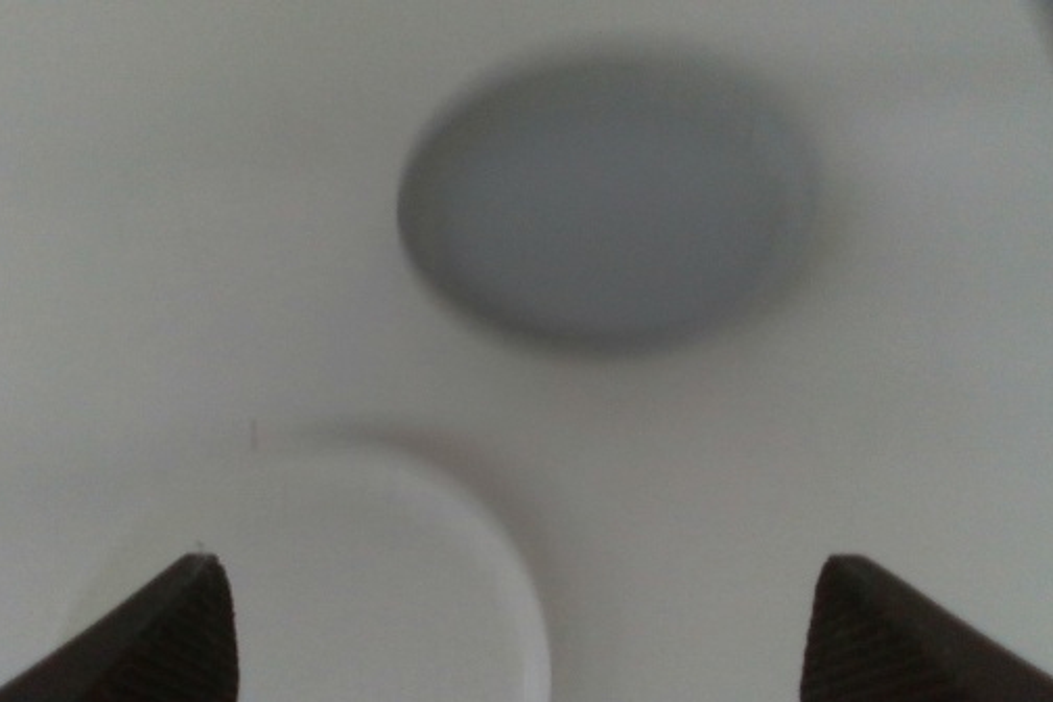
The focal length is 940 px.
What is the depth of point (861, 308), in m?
0.389
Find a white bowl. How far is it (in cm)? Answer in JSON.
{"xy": [375, 615], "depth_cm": 35.7}
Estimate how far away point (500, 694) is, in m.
0.335
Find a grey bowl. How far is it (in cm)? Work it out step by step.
Position in the image: (604, 199)
Edge pixels: (398, 203), (820, 203)
Size in pixels = 820 - 398 = 422 px
True size ≈ 19.2 cm
Distance = focal length × true size / size in pixels = 940 × 19.2 / 422 = 42.8 cm
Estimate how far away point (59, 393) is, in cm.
43.2
